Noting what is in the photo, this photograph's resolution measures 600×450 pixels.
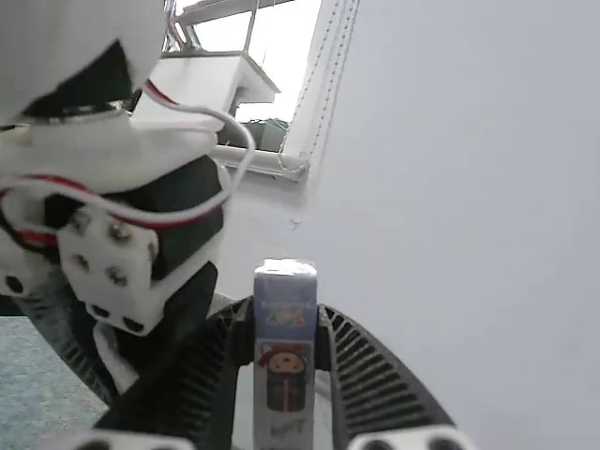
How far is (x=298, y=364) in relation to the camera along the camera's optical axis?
4.86 inches

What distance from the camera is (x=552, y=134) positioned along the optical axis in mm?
388

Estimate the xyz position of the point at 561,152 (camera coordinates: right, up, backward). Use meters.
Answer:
(0.226, 0.066, -0.381)

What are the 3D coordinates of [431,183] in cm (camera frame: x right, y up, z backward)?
(13.3, 4.6, -45.9)

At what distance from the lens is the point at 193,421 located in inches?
3.14

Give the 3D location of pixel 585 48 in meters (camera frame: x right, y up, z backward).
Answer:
(0.249, 0.160, -0.380)

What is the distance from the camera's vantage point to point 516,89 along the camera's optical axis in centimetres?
41.6

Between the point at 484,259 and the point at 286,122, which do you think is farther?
the point at 286,122

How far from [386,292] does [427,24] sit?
31.4 cm

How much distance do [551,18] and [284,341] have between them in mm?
436

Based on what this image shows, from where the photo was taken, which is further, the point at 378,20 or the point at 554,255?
the point at 378,20

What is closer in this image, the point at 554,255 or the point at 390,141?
the point at 554,255

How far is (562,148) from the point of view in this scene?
0.381 meters

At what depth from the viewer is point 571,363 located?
35.1 centimetres

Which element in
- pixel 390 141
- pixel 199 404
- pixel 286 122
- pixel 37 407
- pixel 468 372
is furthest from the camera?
pixel 286 122

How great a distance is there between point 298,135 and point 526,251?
1.117 feet

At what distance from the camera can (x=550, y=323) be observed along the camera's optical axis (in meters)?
0.366

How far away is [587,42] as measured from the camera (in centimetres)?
37.9

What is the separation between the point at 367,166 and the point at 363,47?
6.44 inches

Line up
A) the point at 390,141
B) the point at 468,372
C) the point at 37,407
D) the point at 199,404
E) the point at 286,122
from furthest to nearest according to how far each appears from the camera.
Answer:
the point at 286,122, the point at 390,141, the point at 468,372, the point at 37,407, the point at 199,404

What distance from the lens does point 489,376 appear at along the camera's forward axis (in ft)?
1.279

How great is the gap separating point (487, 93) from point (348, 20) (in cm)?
24.3

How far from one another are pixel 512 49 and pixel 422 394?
1.432ft
